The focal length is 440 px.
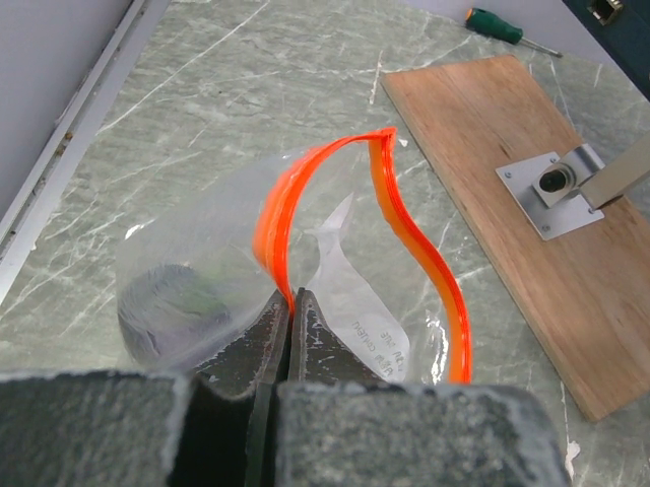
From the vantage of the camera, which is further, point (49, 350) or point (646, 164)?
point (646, 164)

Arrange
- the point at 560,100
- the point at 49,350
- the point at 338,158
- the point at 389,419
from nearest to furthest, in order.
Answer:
the point at 389,419 < the point at 49,350 < the point at 338,158 < the point at 560,100

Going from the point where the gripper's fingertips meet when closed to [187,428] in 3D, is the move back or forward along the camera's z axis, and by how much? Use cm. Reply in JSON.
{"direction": "back", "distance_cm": 11.4}

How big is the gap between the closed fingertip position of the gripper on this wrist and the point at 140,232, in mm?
295

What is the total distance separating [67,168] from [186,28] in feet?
0.777

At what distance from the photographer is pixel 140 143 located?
44.6 centimetres

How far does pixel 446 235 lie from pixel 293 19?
35.7 cm

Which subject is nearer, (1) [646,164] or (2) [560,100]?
(1) [646,164]

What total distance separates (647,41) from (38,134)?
19.86 inches

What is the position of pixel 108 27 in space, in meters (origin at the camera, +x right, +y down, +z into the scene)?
(-0.267, -0.266, 0.532)

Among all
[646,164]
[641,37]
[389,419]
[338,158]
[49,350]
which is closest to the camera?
[389,419]

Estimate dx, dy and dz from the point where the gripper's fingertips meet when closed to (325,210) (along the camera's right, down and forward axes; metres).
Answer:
(0.010, -0.052, 0.306)

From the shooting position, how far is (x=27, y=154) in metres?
0.428

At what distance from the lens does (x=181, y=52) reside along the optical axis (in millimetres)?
516

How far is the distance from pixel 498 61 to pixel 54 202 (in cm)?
57.8

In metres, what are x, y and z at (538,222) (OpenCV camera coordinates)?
(0.236, -0.023, 0.488)

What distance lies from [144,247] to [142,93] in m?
0.199

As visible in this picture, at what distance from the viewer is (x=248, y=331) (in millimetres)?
102

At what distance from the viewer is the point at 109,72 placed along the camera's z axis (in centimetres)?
49.9

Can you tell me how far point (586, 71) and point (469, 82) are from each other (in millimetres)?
229

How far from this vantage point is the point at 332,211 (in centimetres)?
45.5

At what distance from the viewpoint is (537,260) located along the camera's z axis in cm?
46.6

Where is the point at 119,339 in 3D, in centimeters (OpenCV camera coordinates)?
(-16.9, 7.9, 35.5)

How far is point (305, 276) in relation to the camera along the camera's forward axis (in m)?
0.416

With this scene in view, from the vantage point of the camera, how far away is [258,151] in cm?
47.2

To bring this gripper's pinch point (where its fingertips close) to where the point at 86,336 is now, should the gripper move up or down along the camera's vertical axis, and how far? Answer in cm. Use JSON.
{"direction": "down", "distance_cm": 5.8}

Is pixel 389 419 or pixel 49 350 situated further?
pixel 49 350
